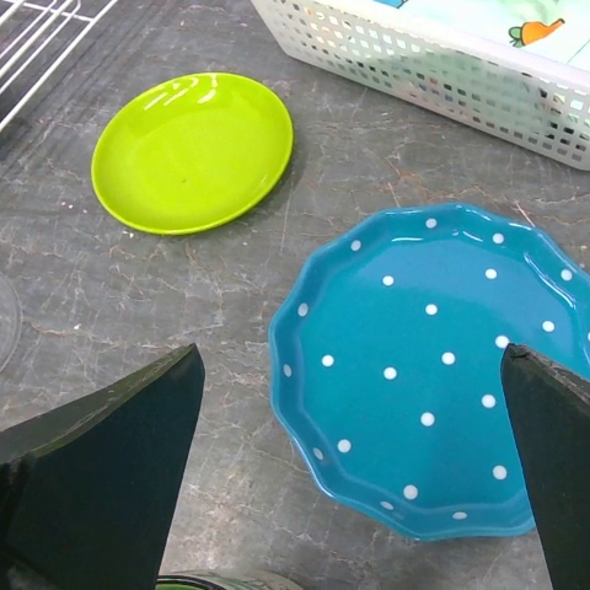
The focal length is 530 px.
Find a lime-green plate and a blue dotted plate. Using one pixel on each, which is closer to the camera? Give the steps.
Lime-green plate: at (194, 146), depth ~ 40.4 cm
Blue dotted plate: at (444, 282), depth ~ 33.1 cm
Depths: 33.1 < 40.4
Answer: blue dotted plate
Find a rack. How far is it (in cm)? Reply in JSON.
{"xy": [31, 31], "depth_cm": 49.5}
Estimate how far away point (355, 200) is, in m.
0.376
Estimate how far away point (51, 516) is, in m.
0.076
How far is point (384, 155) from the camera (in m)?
0.393
